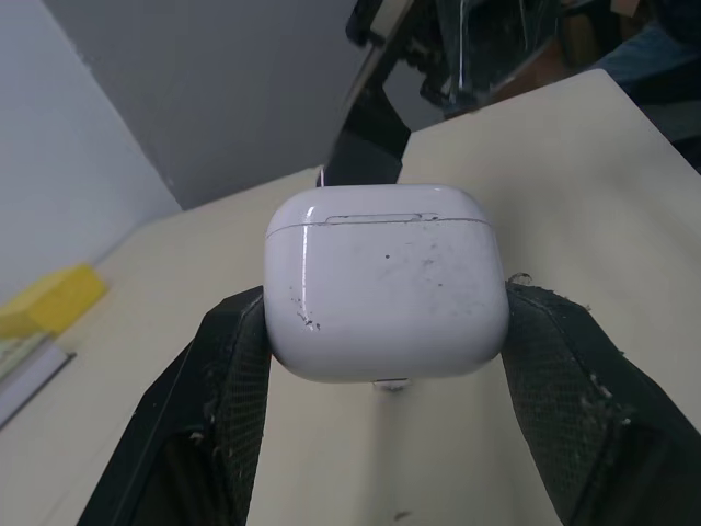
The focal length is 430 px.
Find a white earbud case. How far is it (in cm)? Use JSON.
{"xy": [386, 279], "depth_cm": 8.5}
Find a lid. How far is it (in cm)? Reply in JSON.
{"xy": [374, 203], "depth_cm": 9.4}
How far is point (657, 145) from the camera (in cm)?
29.5
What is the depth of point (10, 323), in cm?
51.6
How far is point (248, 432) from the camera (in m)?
0.07
